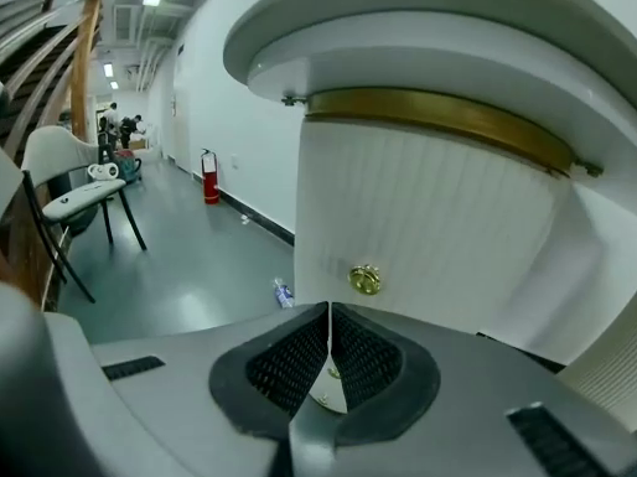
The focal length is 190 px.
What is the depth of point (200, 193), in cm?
177.3
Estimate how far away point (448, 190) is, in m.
0.098
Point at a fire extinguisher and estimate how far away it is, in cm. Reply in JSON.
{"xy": [210, 157], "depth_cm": 138.4}
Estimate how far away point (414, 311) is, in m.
0.132
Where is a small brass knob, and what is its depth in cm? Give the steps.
Pixel: (363, 278)
Opposite edges: (348, 280), (379, 280)
Span in pixels = 379 - 348 = 31 px
Real span ≈ 2.4 cm
Distance from the camera = focal length × real span / span in pixels = 190 × 2.4 / 31 = 14.7 cm
